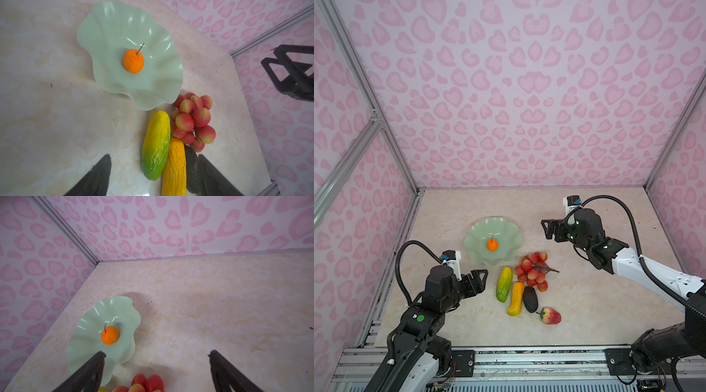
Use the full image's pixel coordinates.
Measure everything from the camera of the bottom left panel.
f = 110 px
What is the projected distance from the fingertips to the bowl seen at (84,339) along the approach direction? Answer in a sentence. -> Along the tool axis, the bowl seen at (84,339) sits beyond the tool tip by 19cm.
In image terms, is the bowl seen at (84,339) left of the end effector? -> yes
